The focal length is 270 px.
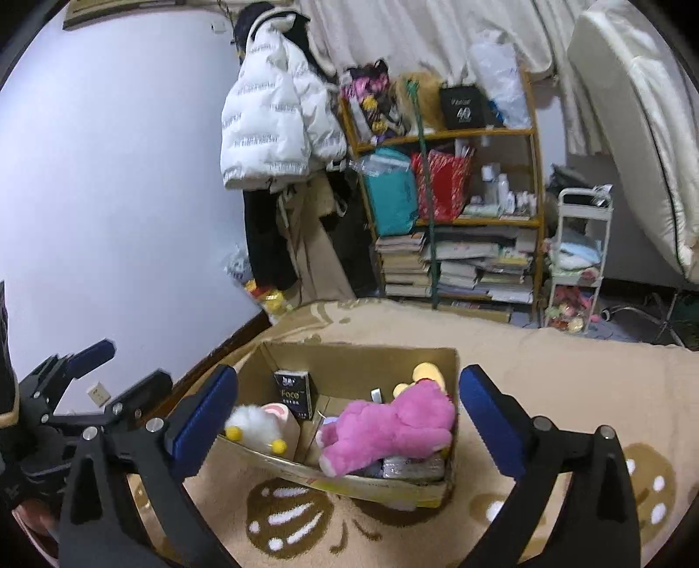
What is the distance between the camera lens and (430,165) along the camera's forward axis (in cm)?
84.3

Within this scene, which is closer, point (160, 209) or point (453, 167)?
point (453, 167)

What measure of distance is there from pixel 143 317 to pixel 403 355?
109.8 centimetres

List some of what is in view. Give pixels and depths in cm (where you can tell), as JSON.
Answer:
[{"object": "open cardboard box", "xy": [363, 361], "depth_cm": 30.1}, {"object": "black tissue pack", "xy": [295, 393], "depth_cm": 32.8}, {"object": "pink plush", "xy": [389, 424], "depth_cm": 18.0}, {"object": "white fluffy plush", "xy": [254, 424], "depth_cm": 23.5}, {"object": "yellow plush", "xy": [422, 374]}, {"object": "cluttered wooden shelf", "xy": [455, 219], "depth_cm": 91.9}]

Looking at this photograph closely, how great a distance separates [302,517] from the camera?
8.76 inches

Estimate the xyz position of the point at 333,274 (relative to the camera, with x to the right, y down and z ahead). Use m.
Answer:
(-0.063, -0.071, 1.183)

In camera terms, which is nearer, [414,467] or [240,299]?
[414,467]

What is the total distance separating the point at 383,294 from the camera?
1243 millimetres

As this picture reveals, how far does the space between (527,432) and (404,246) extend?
3.364 feet

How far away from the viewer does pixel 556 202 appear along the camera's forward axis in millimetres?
597

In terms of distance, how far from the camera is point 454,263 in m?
1.021

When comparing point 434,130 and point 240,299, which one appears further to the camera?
point 240,299

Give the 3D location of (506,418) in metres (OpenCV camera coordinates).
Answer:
(0.050, 0.041, 0.068)

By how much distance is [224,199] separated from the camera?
1.126 metres

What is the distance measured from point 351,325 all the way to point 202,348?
0.951 meters

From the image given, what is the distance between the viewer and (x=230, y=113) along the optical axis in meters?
0.688

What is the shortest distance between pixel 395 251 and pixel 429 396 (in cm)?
93.3

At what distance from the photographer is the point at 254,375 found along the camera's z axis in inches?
12.54
